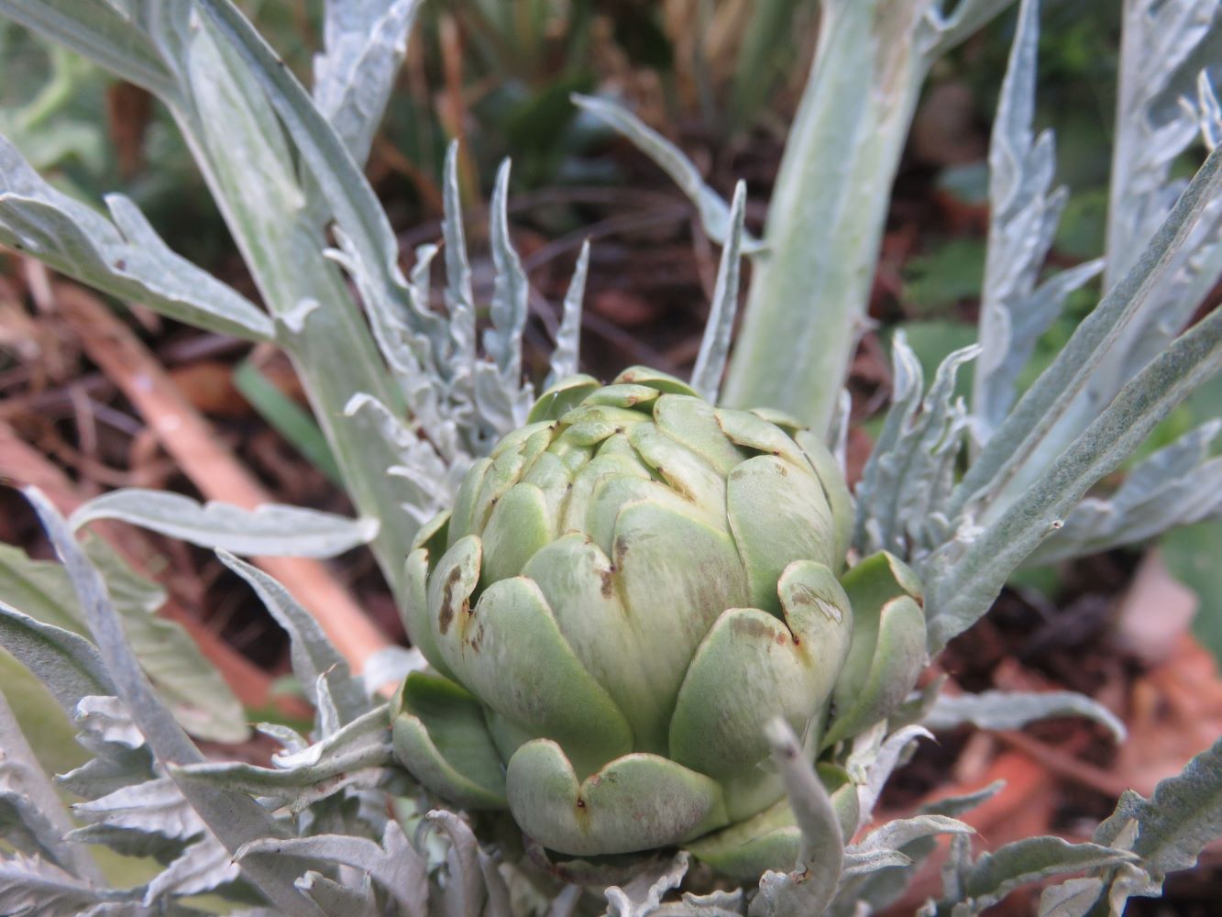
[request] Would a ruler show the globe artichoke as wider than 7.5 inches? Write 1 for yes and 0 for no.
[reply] 0
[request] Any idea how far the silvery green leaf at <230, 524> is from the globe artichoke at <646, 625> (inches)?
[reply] Roughly 4.1 inches
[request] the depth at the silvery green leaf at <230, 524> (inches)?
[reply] Roughly 10.7 inches
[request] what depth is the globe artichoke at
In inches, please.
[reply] Roughly 8.2 inches
